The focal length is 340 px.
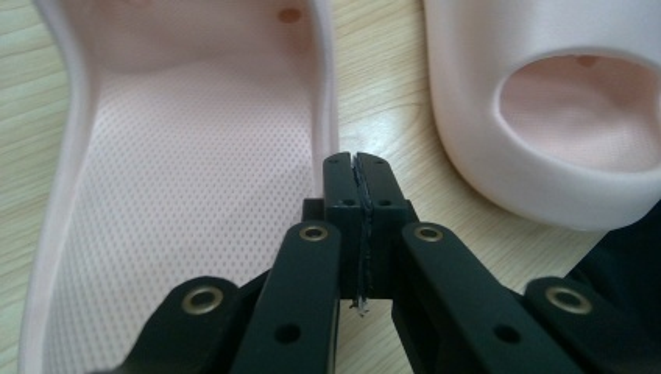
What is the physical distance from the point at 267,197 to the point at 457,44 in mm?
107

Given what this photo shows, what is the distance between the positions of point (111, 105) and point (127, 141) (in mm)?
19

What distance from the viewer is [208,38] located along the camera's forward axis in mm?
164

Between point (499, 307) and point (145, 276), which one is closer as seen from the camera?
point (499, 307)

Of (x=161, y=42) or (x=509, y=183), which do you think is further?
(x=161, y=42)

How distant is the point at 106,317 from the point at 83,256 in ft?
0.076

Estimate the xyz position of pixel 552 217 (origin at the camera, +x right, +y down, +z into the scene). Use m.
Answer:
(0.080, 0.011, 0.121)

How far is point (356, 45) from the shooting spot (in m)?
0.179

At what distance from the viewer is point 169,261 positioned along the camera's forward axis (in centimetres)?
11.4

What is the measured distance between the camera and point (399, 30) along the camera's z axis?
190mm

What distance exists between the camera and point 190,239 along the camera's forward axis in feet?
0.411

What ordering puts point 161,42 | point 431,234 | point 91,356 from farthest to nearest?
point 161,42
point 91,356
point 431,234

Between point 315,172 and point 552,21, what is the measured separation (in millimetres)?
103

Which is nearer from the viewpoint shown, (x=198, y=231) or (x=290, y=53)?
(x=198, y=231)

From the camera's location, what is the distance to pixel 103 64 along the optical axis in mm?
148

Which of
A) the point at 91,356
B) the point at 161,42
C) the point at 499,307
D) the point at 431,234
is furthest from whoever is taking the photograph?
the point at 161,42

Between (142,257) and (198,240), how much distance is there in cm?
1.9

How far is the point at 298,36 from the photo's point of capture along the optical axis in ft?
0.559

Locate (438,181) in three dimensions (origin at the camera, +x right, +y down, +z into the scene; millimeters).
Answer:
(49, -3, 153)

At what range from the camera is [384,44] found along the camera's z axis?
0.183 metres

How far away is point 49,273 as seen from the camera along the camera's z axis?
0.112 m

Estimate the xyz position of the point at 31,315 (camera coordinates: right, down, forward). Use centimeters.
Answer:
(-9.5, 4.1, 10.7)

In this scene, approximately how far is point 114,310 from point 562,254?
0.179 m
